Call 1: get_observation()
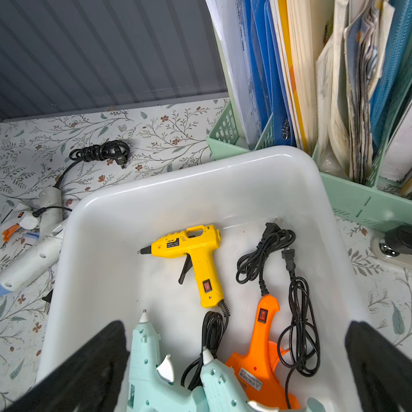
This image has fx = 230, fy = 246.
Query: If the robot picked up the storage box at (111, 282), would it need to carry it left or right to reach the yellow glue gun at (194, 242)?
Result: Right
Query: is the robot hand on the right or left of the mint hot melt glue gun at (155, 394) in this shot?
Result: Right
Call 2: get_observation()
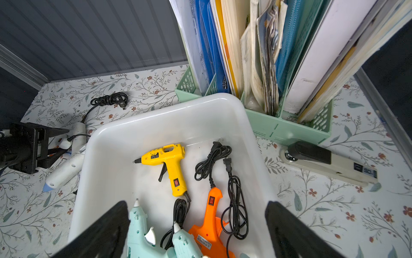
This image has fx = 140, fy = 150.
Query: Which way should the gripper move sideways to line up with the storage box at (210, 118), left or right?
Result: Right
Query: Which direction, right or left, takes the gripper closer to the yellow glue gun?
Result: Left
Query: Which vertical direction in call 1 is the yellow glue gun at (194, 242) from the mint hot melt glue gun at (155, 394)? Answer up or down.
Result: Up
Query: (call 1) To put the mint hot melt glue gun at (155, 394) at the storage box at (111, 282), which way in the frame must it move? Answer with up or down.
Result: Up
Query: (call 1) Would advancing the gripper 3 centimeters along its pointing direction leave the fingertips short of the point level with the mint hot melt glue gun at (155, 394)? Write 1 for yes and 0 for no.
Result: 1
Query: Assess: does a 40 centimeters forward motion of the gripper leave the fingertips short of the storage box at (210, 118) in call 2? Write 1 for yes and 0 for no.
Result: 0
